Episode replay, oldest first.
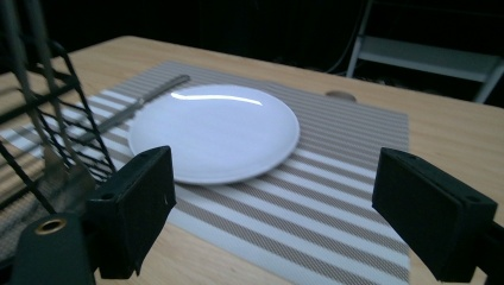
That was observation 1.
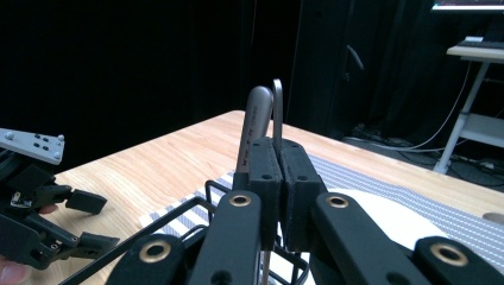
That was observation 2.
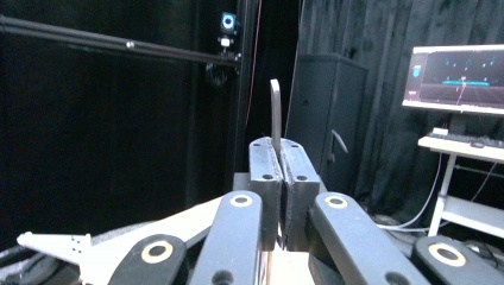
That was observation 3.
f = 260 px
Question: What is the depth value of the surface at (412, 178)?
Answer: Roughly 1796 millimetres

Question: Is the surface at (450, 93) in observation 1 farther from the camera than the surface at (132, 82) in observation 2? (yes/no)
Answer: Yes

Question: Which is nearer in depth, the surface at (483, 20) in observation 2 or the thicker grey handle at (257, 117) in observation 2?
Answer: The thicker grey handle at (257, 117) in observation 2

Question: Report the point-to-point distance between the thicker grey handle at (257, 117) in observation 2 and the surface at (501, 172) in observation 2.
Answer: Roughly 2092 millimetres

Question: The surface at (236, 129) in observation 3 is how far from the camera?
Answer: Roughly 1594 millimetres

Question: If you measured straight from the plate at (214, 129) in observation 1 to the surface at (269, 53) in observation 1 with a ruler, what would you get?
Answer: Roughly 1749 millimetres

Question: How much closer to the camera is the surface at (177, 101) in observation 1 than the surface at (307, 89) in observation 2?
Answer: 1171 millimetres

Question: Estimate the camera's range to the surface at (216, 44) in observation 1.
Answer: Roughly 1561 millimetres

